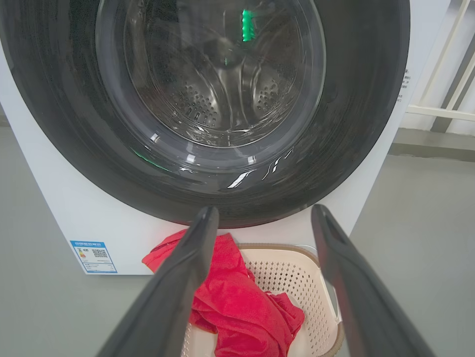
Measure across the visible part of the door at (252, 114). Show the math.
True size: about 46.8 cm
Endpoints: (30, 114), (390, 114)
Apparent size = 390 - 30 = 360 px
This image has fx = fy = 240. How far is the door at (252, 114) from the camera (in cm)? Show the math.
Distance from the camera = focal length * true size / apparent size = 240 * 46.8 / 360 = 31.2 cm
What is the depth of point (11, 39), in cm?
23.0
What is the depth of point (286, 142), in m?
0.396
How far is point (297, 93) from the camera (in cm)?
35.9
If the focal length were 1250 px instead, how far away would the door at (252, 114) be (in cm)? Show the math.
Distance from the camera = focal length * true size / apparent size = 1250 * 46.8 / 360 = 162.5 cm
